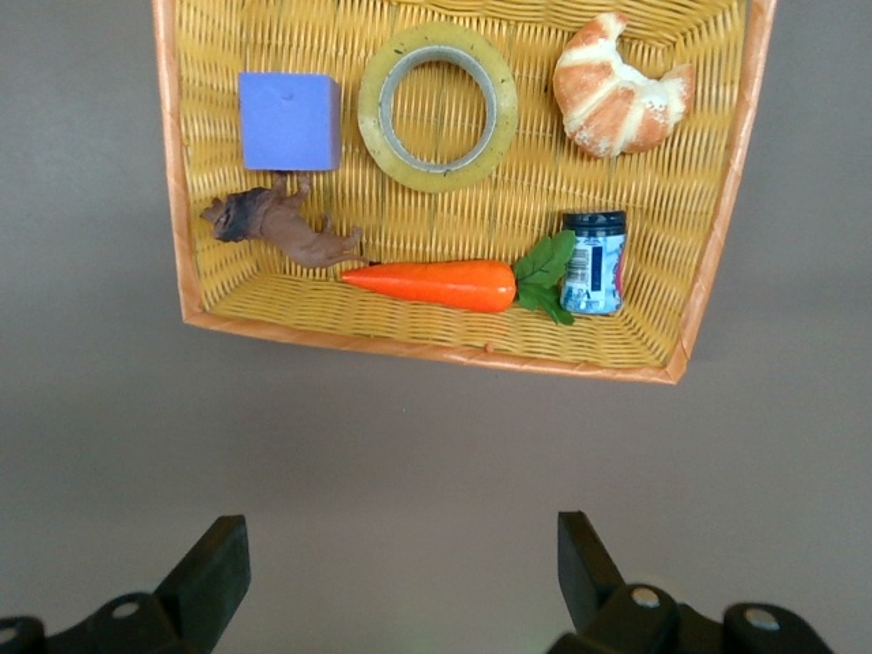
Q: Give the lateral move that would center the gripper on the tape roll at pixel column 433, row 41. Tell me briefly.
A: 0.4 inches right, roughly.
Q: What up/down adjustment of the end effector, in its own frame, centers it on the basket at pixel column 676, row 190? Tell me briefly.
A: 5.5 inches up in the wrist view.
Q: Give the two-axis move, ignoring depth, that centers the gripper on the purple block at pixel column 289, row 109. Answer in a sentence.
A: The move is 3.5 inches left and 7.3 inches up.
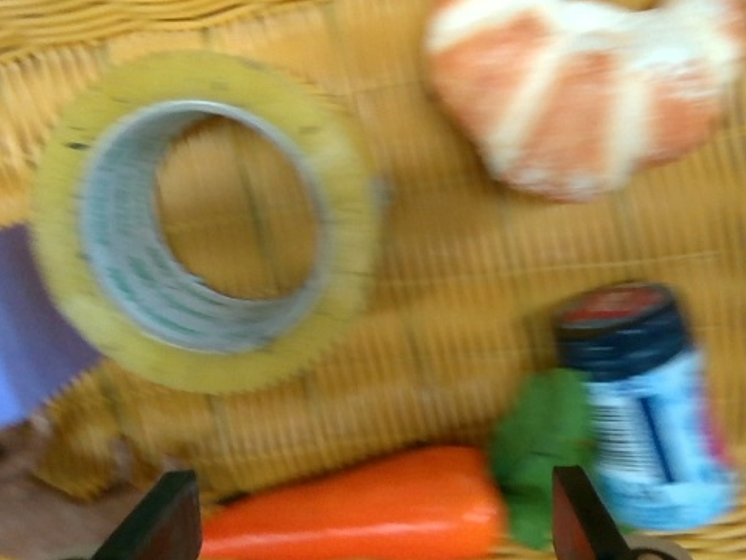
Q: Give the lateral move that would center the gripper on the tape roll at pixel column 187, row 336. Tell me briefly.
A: 2.7 inches left, roughly.
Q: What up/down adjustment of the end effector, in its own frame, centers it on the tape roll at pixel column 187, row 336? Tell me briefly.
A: 1.0 inches up in the wrist view.
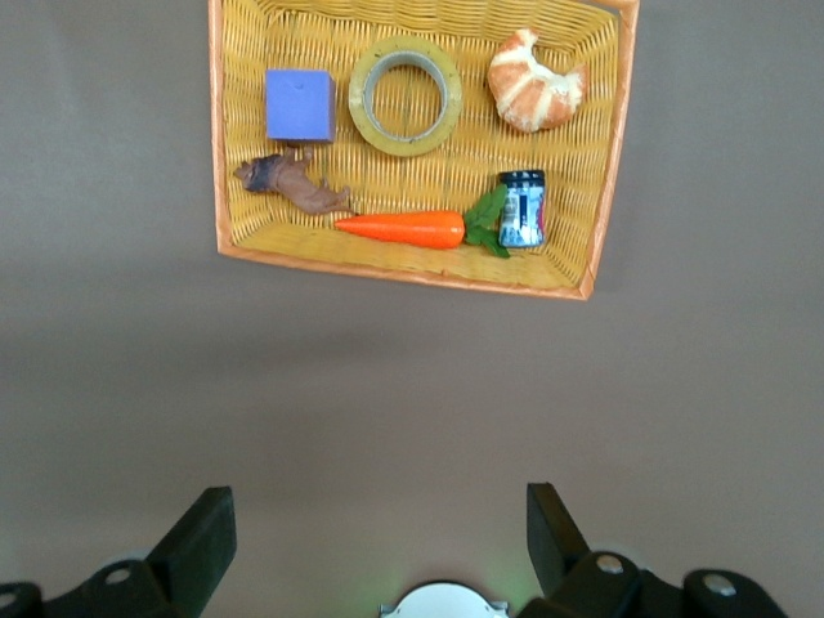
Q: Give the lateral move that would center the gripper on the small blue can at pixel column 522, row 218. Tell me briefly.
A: 5.0 inches right, roughly.
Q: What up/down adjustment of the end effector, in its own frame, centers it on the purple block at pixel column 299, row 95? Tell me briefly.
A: 9.0 inches up in the wrist view.
